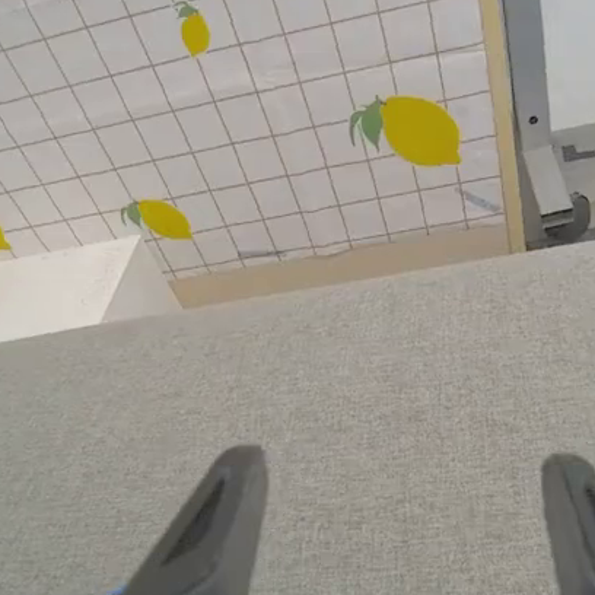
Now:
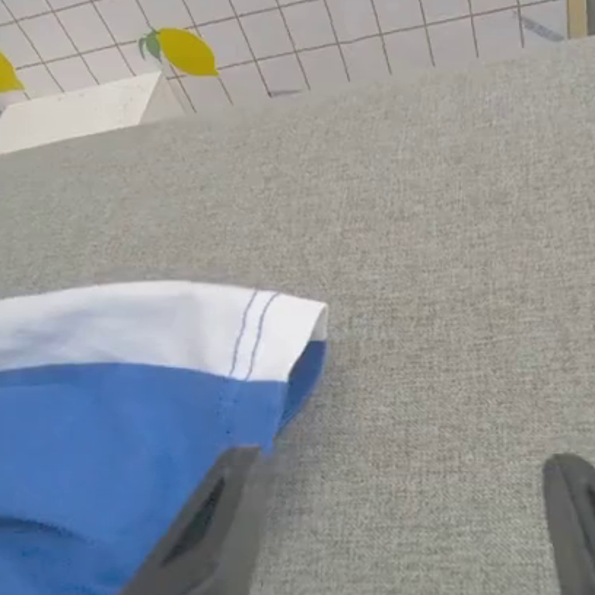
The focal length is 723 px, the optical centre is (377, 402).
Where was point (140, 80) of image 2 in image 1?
[121, 243]
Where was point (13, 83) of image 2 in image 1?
[2, 244]
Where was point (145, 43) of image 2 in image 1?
[126, 211]
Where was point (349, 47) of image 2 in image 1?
[311, 216]
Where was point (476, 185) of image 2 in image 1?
[400, 402]
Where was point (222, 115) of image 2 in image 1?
[194, 321]
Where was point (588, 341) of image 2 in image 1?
[483, 546]
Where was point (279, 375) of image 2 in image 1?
hidden
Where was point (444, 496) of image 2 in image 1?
out of view
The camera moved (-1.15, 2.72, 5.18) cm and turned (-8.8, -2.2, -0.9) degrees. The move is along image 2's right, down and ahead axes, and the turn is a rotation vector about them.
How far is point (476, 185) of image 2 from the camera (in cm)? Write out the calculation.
In image 1: (400, 402)
Lens distortion: small
Without the rotation = (400, 402) rotated by (8.8, 2.2, 0.9) degrees = (429, 291)
Parallax in y = 291 − 185 = 106 px
Pixels from centre = 291 − 402 = -111 px
Depth = (focal length × move down − pixels from centre × move ahead) / parallax = (723 × 2.72 − (-111) × 5.18) / 106 = (1966.56 − (-574.98)) / 106 = 2541.54 / 106 = 24.0 cm
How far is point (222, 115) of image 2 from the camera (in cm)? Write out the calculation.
In image 1: (194, 321)
Lens distortion: small
Without the rotation = (194, 321) rotated by (8.8, 2.2, 0.9) degrees = (221, 204)
Parallax in y = 204 − 115 = 89 px
Pixels from centre = 204 − 402 = -198 px
Depth = (focal length × move down − pixels from centre × move ahead) / parallax = (723 × 2.72 − (-198) × 5.18) / 89 = (1966.56 − (-1025.64)) / 89 = 2992.2 / 89 = 33.6 cm
